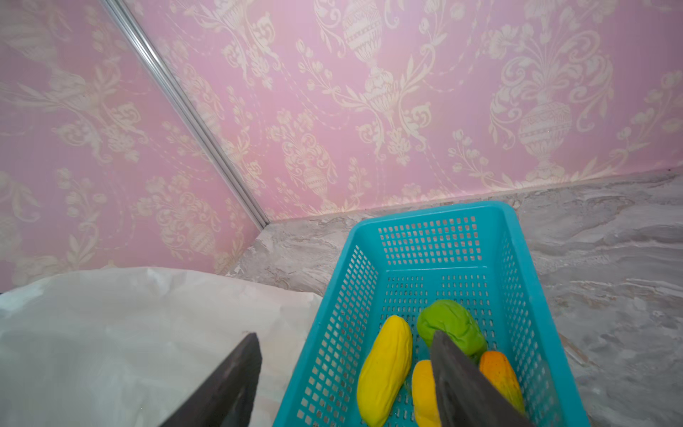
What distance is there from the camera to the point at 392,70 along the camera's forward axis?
0.494 metres

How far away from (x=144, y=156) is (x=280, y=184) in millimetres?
376

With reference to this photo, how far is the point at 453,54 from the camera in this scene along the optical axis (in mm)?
442

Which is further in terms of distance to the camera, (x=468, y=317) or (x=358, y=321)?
(x=358, y=321)

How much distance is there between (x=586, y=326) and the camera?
29.0 cm

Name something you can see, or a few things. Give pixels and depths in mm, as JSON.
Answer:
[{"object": "green round", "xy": [451, 325], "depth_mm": 288}, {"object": "teal basket", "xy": [425, 212], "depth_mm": 414}]

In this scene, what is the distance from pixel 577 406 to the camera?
172mm

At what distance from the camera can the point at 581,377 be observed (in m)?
0.259

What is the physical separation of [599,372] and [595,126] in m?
0.386

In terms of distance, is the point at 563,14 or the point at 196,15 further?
the point at 196,15

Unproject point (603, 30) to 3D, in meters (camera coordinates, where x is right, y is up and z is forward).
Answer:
(0.390, 0.250, 0.358)

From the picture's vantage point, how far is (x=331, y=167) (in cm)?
69.5

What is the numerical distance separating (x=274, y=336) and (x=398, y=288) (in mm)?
239

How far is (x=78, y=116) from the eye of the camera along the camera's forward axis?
0.562 m

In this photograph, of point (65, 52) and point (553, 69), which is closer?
point (553, 69)

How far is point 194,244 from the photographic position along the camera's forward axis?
749 millimetres

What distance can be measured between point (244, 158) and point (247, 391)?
81.6 centimetres

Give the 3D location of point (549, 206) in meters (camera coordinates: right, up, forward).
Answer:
(0.384, 0.003, 0.447)
